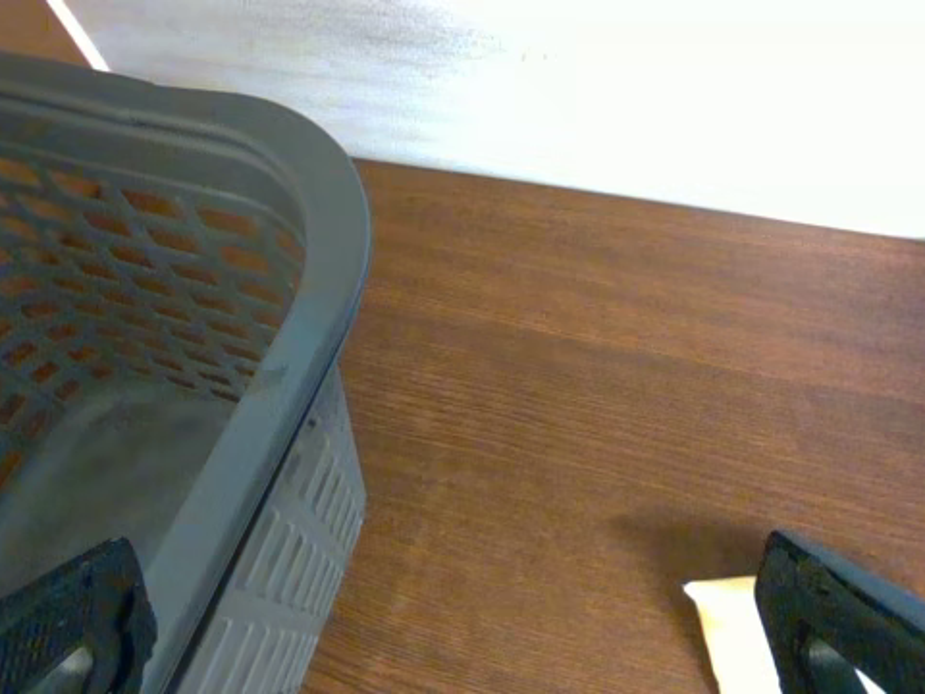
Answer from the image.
**Question:** How far must I translate sideways so my jaws align with the grey basket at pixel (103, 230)? Round it.
**Answer:** 0.17 m to the left

**Question:** How far ahead, along the approach direction, is the grey basket from the gripper fingers? Round it.
**Answer:** Around 0.22 m

